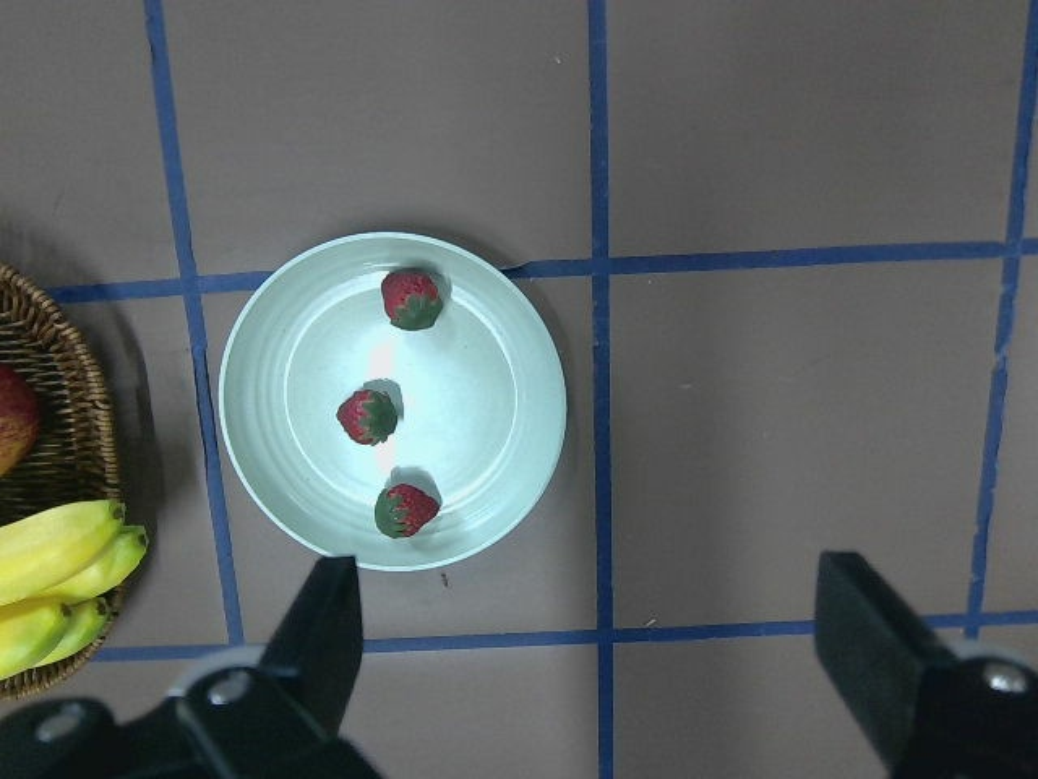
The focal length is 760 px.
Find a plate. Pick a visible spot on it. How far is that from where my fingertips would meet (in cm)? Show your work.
Where the fingertips would meet: at (586, 571), depth ≈ 15.9 cm
Plate: at (513, 382), depth ≈ 44.4 cm
Forward = object depth − fingertip depth = 44.4 − 15.9 = 28.5 cm
Right of the fingertips ≈ -2.2 cm
Down from the fingertips ≈ -4.2 cm
Total distance = √(forward² + right² + down²) = √(28.5² + (-2.2)² + (-4.2)²) = 28.9 cm
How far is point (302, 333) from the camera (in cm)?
43.6
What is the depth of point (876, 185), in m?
0.427
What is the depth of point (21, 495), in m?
0.459
